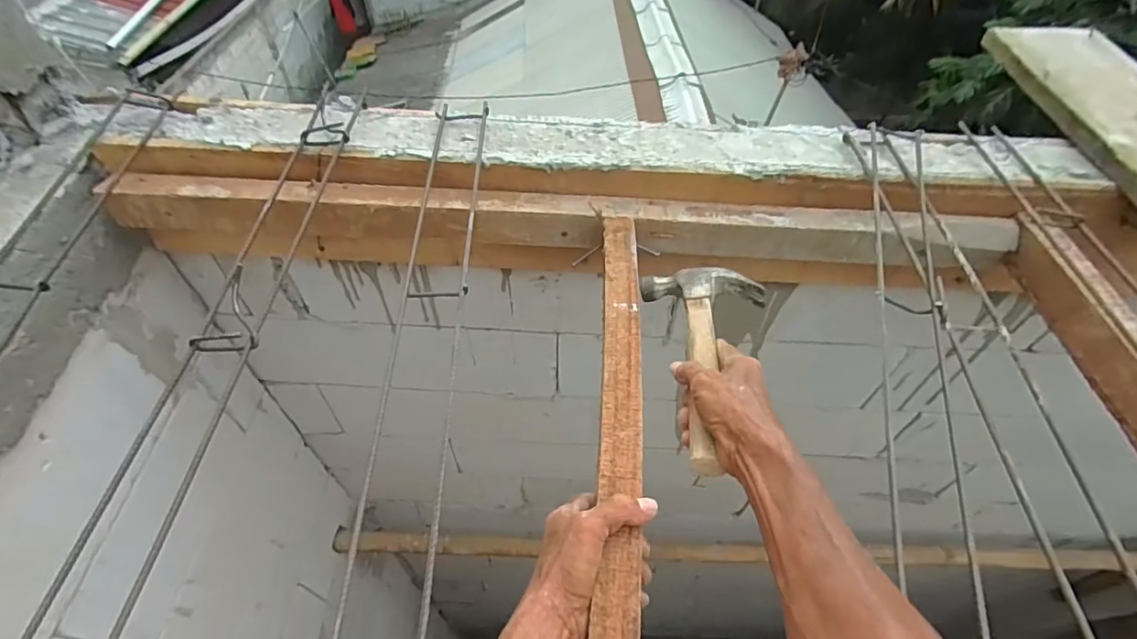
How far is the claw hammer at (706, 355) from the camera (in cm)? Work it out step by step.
Opposite edges: (663, 276), (722, 475)
True size across the line of sight ≈ 20.0 cm
Size in pixels = √((722 − 663)² + (475 − 276)²) = 208 px
Focal length ≈ 530 px
Depth = focal length × true size ÷ size in pixels = 530 × 20.0 ÷ 208 = 51.0 cm
